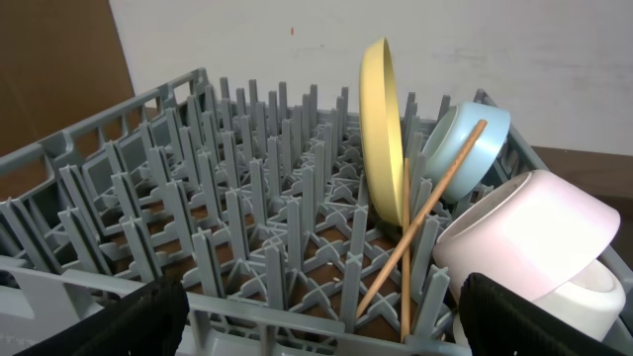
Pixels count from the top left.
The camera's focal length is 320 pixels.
[INFO] distance camera to pixel (373, 132): 24.1 cm
[INFO] distance camera to pixel (52, 135): 32.4 cm
[INFO] distance camera to pixel (294, 94): 60.6 cm
